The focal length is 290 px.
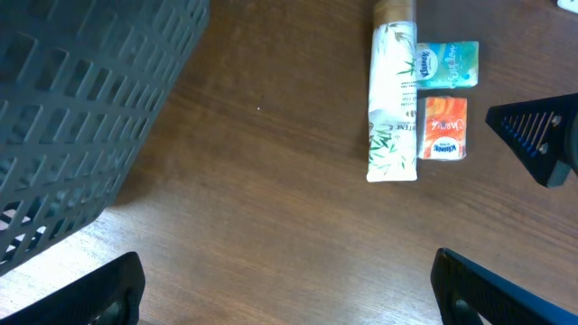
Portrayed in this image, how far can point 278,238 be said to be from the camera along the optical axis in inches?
15.13

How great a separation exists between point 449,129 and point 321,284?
25.3cm

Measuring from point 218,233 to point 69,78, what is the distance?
0.816ft

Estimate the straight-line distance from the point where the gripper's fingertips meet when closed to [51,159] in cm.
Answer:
21.3

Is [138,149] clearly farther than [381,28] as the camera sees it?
Yes

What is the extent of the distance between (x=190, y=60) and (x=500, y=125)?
13.61 inches

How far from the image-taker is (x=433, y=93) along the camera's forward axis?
1.226 ft

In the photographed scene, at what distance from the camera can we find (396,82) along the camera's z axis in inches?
13.06

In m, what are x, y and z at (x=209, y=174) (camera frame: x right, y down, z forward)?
(-0.104, 0.015, 0.380)

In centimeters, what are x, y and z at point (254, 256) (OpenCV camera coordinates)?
(-4.7, 12.3, 38.6)

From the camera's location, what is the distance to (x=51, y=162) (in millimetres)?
214

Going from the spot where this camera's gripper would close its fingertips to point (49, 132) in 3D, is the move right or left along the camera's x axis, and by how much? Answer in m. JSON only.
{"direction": "left", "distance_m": 0.164}

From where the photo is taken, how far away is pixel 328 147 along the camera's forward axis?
377 millimetres

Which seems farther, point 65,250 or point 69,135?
point 65,250

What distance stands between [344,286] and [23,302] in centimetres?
43.0

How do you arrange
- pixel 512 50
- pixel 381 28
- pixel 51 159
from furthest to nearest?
1. pixel 512 50
2. pixel 381 28
3. pixel 51 159

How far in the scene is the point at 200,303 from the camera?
0.389m

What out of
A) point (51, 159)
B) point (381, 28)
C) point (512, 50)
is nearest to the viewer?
point (51, 159)

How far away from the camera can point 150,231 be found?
1.262 feet

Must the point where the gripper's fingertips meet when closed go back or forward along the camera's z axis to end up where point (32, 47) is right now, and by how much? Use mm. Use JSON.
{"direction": "forward", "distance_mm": 57}

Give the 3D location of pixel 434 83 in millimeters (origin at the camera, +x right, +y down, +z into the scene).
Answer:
(172, -95, 346)

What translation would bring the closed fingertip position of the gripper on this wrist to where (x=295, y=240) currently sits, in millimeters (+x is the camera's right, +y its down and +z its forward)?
(8, 67, 289)

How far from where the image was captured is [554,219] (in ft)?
1.247

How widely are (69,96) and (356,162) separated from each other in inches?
11.80

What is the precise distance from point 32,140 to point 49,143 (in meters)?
0.016

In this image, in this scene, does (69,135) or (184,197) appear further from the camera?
(184,197)

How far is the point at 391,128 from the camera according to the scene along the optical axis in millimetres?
341
